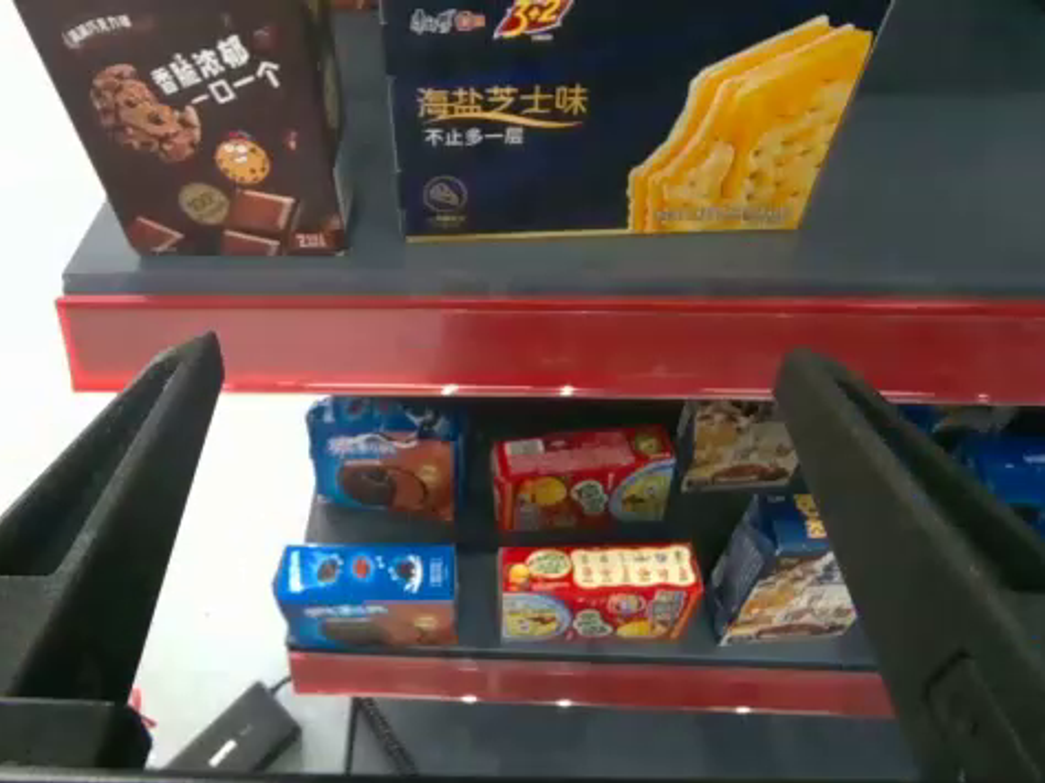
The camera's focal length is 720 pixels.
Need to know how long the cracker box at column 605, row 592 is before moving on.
5.7 in
